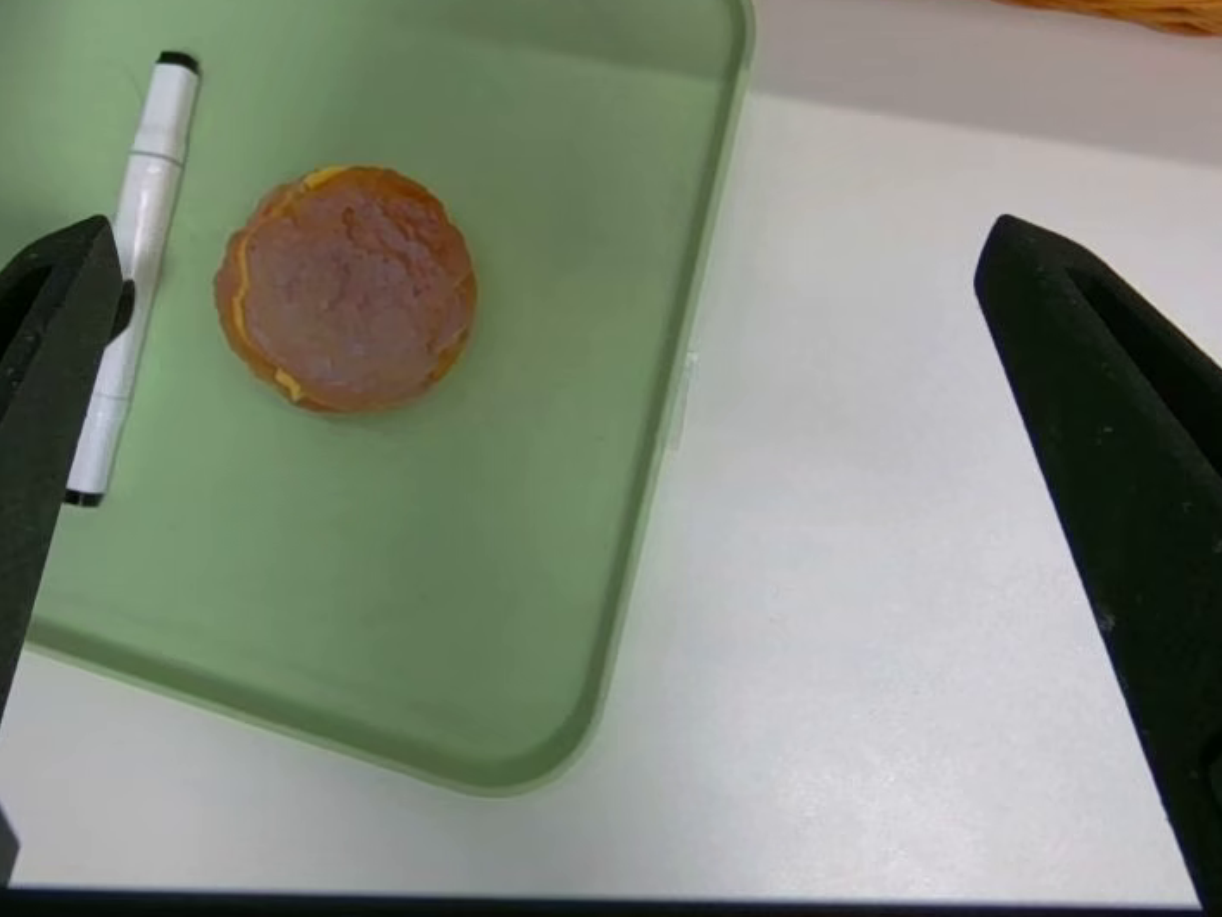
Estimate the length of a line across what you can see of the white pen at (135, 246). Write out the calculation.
Actual span: about 15.4 cm
Opposite edges: (78, 505), (179, 53)
Apparent span = sqrt((179 - 78)^2 + (505 - 53)^2) = 463 px
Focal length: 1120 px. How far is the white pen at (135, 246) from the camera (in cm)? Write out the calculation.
Depth = focal length * actual span / apparent span = 1120 * 15.4 / 463 = 37.3 cm
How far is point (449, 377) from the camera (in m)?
0.357
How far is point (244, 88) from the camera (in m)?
0.388
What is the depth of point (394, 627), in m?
0.346
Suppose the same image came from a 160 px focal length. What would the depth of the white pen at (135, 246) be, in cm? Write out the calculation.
Depth = focal length * actual span / apparent span = 160 * 15.4 / 463 = 5.3 cm
